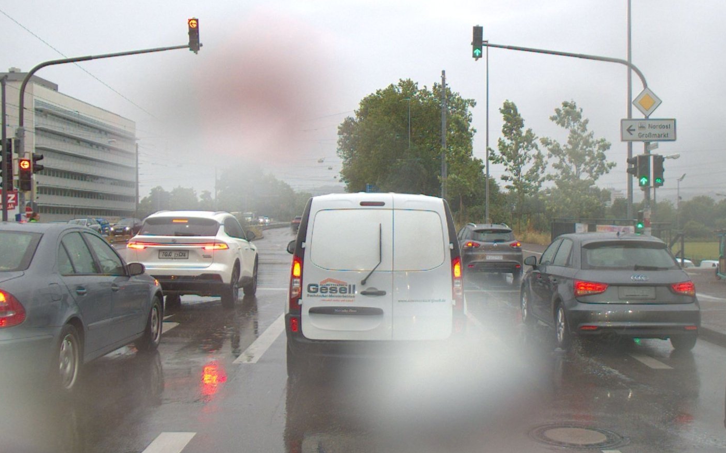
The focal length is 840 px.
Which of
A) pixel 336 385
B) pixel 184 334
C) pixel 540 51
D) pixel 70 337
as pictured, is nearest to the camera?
pixel 70 337

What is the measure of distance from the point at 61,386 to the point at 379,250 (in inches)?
111

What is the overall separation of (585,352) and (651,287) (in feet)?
3.47

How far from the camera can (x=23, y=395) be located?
20.2 ft

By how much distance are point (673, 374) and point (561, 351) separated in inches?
50.0

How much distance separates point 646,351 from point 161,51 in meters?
17.0

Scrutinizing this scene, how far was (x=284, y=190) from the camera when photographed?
765 centimetres

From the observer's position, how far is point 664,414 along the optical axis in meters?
9.58

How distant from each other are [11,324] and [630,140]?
19.5m

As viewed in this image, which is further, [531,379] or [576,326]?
[576,326]

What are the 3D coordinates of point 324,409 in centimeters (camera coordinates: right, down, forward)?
(-34, 154, 745)

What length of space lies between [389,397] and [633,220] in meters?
23.5

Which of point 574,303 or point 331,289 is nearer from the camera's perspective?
point 331,289

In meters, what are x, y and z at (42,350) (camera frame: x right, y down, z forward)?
(-2.43, 0.90, 6.52)

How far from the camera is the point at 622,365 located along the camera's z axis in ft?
31.2

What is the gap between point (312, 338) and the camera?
7.64m

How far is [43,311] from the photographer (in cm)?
660

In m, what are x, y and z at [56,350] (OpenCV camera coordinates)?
(-2.35, 0.91, 6.57)

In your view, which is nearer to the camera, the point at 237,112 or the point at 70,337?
the point at 70,337

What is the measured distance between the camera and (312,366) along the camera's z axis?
763 centimetres

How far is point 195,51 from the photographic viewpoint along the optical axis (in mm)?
22714

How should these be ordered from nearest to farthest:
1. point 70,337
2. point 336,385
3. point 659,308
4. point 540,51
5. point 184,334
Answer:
point 70,337
point 336,385
point 659,308
point 184,334
point 540,51

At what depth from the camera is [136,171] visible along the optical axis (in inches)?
556
